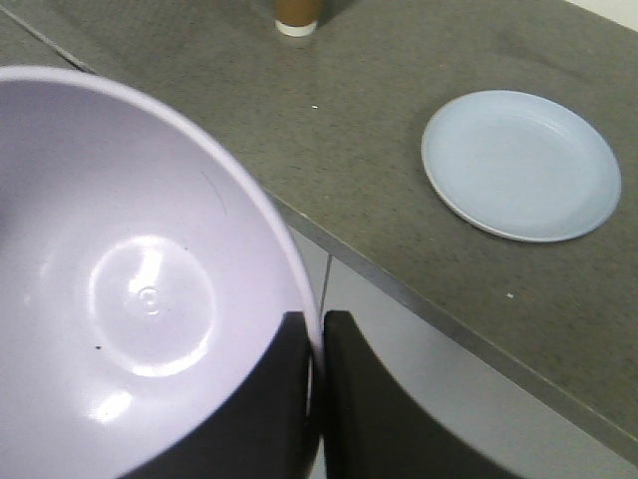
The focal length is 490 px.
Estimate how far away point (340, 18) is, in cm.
74.9
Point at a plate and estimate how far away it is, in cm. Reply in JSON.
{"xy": [519, 166], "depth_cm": 58.9}
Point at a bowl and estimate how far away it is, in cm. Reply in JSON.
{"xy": [129, 289], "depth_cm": 17.0}
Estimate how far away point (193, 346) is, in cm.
16.7
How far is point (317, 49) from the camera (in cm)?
70.7
